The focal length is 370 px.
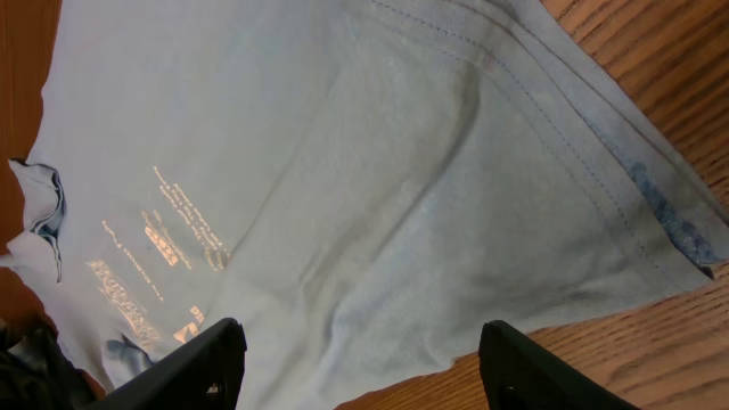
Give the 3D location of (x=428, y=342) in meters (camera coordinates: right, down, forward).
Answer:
(0.039, 0.080, 0.212)

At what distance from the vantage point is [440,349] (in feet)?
0.687

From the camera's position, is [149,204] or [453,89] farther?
[149,204]

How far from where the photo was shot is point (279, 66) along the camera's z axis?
0.654 ft

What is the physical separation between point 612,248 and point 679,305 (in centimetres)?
3.2

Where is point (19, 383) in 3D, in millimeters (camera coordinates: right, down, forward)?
(-485, 255, 522)

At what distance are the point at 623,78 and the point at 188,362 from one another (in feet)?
0.517

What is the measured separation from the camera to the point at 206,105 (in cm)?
23.7

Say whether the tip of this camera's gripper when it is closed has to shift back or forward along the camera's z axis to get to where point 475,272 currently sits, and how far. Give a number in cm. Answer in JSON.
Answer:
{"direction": "forward", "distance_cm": 8.8}

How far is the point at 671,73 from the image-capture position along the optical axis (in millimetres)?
123

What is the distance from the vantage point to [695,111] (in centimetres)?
12.3

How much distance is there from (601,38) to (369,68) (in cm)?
9.3

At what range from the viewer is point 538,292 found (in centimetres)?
17.0

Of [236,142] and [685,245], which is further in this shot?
[236,142]

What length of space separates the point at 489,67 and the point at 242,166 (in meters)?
0.161

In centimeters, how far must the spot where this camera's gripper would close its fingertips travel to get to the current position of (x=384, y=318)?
13.3

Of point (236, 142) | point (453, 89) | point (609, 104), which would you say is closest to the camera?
point (609, 104)

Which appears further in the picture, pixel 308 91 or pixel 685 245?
pixel 308 91

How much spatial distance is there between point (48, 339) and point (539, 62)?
2.408ft

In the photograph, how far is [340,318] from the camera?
241 mm

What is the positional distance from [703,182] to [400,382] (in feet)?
0.611

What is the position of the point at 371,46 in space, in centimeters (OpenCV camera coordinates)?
(0.5, -7.3, 17.0)

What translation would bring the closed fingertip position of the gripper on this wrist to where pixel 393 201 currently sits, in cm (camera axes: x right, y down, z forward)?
(1.7, -3.6, 9.8)

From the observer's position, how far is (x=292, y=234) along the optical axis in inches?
9.34

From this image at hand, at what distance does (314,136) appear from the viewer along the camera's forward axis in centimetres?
20.3

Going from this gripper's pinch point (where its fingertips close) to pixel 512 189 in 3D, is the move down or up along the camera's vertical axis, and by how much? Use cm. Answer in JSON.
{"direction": "up", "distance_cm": 4.1}

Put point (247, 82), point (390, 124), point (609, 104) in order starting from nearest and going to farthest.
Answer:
point (609, 104), point (390, 124), point (247, 82)
